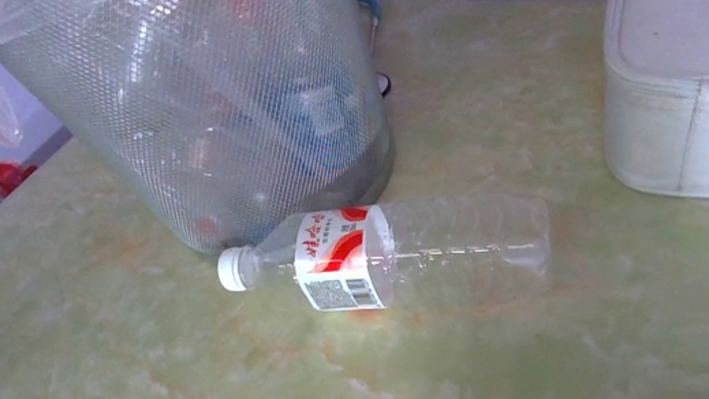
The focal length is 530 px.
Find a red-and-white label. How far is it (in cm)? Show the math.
Position in the image: (334, 276)
Opposite edges: (338, 209), (340, 309)
Size in the image = sqrt((340 - 338)^2 + (309 - 209)^2) = 100 px
Actual size ≈ 6.7 cm
Depth = focal length * actual size / size in the image = 530 * 6.7 / 100 = 35.5 cm
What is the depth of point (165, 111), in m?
0.299
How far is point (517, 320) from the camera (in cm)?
33.6
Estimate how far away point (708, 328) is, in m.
0.297
